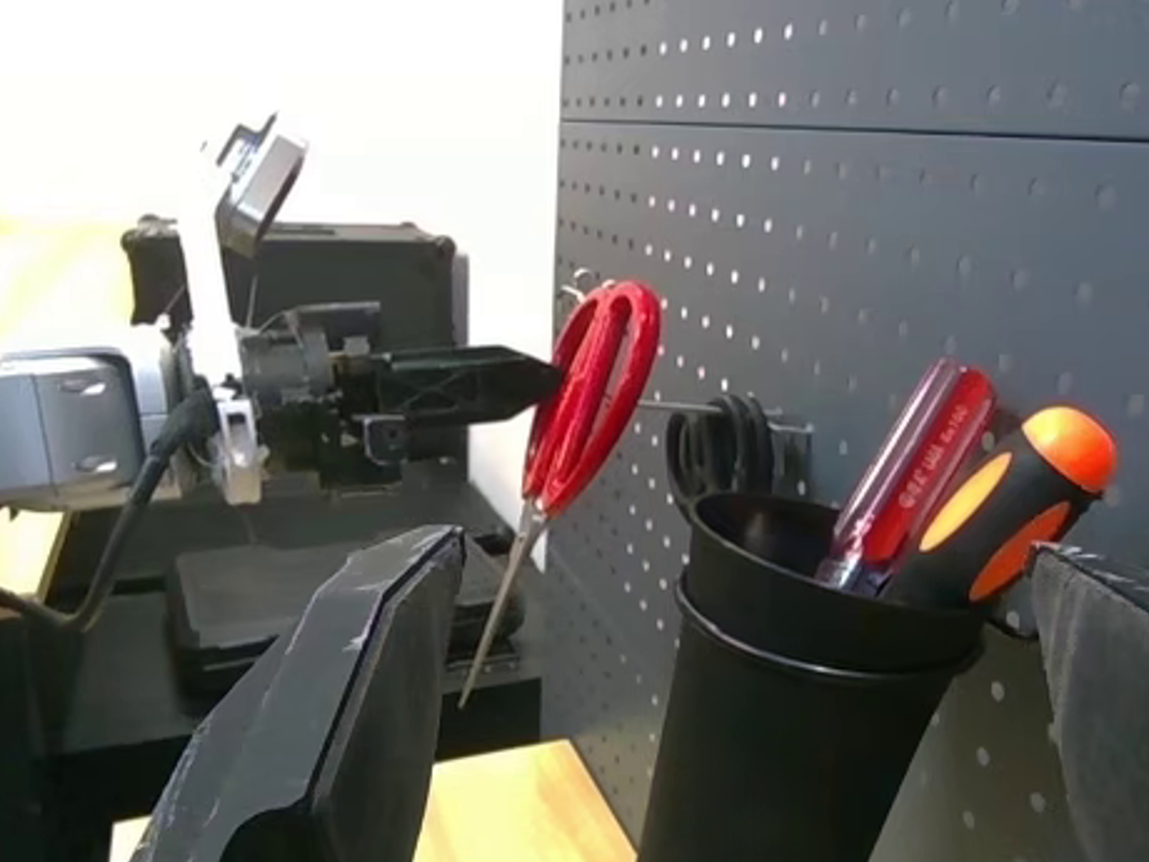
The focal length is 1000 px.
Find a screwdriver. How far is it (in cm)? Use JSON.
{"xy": [1040, 478], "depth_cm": 21.9}
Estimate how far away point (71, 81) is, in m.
1.959
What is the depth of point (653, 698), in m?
0.559
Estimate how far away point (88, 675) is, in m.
0.933
